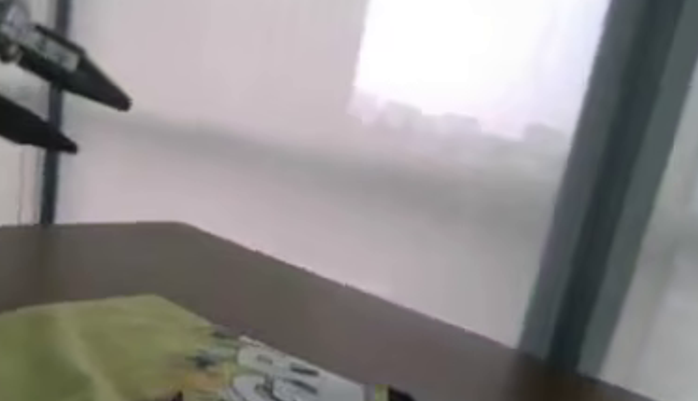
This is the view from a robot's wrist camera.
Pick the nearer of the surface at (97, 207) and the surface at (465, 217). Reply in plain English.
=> I'd say the surface at (465, 217).
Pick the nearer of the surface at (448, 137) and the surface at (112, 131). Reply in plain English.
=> I'd say the surface at (448, 137).
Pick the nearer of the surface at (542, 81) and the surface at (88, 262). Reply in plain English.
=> I'd say the surface at (88, 262).
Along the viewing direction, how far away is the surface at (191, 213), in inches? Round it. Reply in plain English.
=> The surface at (191, 213) sits about 46 inches away.
